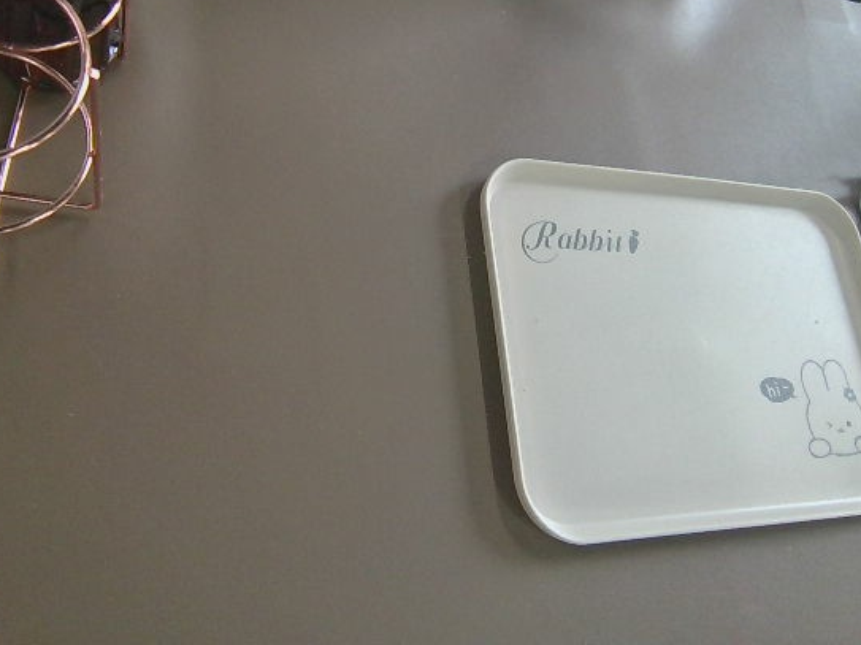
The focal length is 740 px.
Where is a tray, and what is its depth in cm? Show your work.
Pixel: (692, 328)
Edges: (675, 177), (713, 528)
Span in the image = √((713 − 675)² + (528 − 177)²) = 353 px
Actual span ≈ 22.1 cm
Depth = focal length × actual span / span in the image = 740 × 22.1 / 353 = 46.3 cm
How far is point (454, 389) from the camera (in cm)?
39.3
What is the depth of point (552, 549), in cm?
38.1
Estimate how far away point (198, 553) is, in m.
0.32
